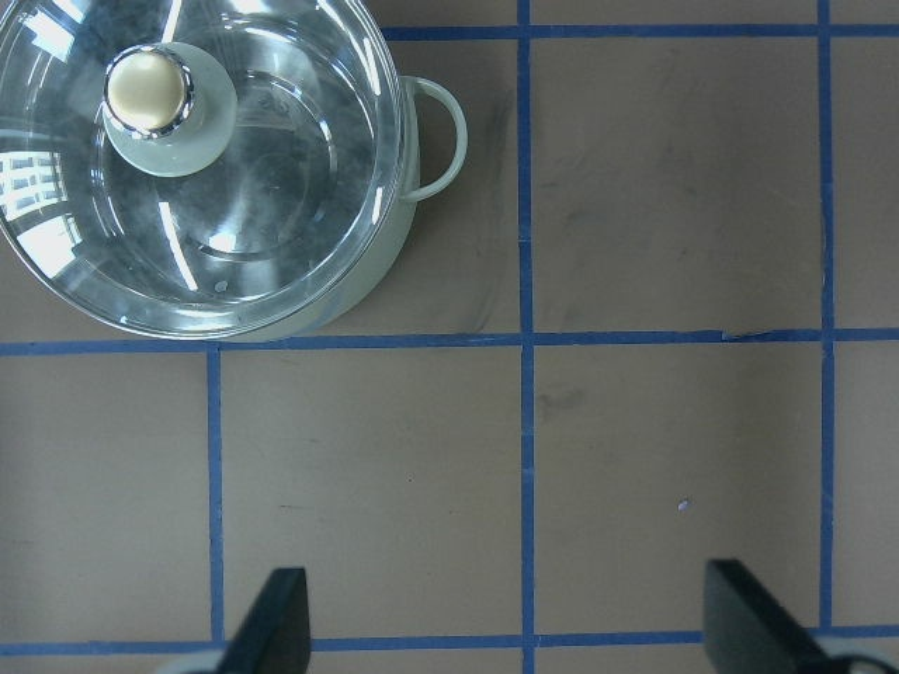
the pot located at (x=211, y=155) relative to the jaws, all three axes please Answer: 5.4 in left, 5.3 in up and 7.4 in forward.
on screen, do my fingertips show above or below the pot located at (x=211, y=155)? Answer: Below.
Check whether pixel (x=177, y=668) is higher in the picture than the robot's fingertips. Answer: No.
